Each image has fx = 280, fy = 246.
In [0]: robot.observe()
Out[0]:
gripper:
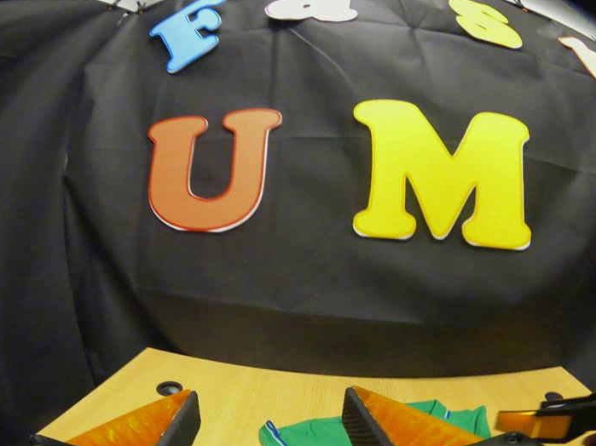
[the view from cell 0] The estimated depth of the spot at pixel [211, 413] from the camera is 0.284 meters.
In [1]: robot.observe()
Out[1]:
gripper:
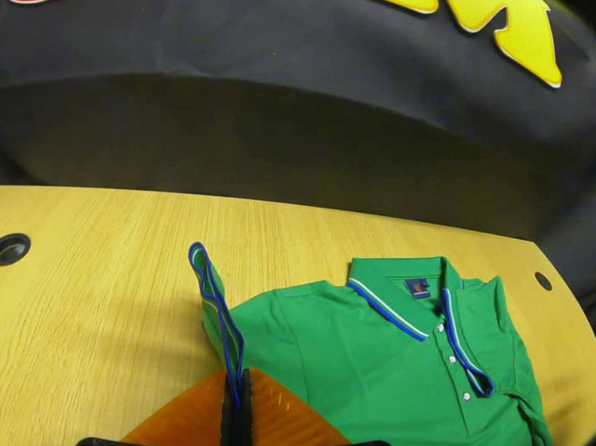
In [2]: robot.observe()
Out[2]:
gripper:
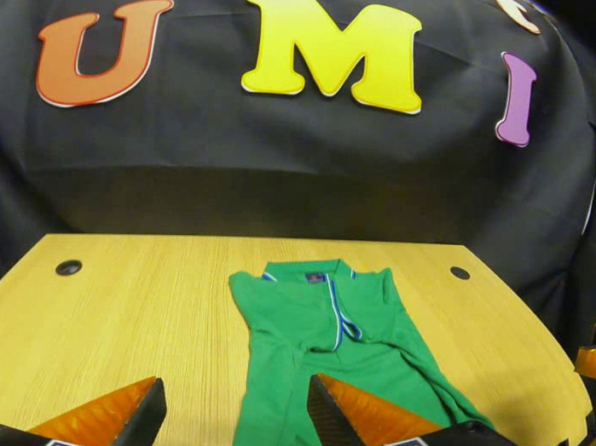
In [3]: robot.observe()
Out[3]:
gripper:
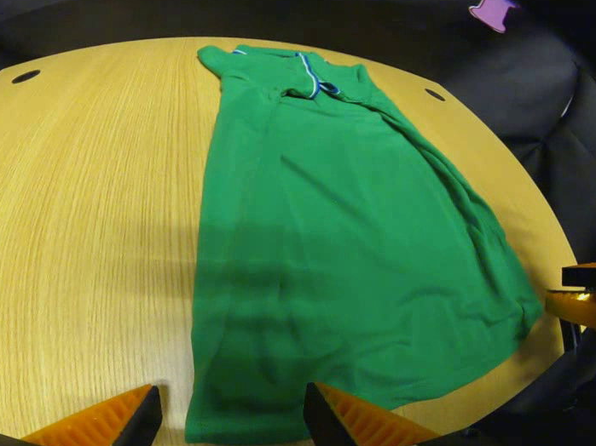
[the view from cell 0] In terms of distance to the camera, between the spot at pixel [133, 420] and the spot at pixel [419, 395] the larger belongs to the spot at pixel [419, 395].
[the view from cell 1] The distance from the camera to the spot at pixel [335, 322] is 0.216 meters.
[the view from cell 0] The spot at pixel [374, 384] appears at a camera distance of 0.398 meters.
